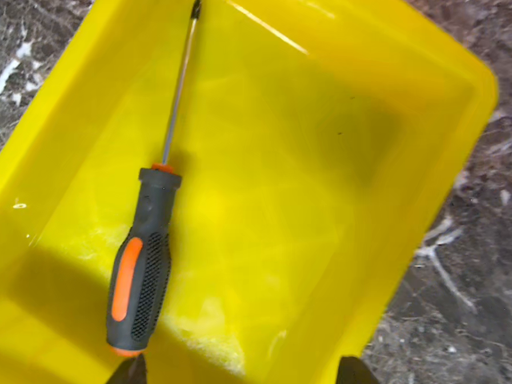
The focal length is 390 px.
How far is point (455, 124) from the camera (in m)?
0.177
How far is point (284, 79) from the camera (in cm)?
24.6
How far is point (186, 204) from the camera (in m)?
0.241
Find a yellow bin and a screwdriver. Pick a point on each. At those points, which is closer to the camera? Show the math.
Yellow bin: pixel (340, 102), depth ≈ 24.5 cm
Screwdriver: pixel (142, 264), depth ≈ 20.9 cm
Compare the depths: 20.9 < 24.5
Closer: screwdriver
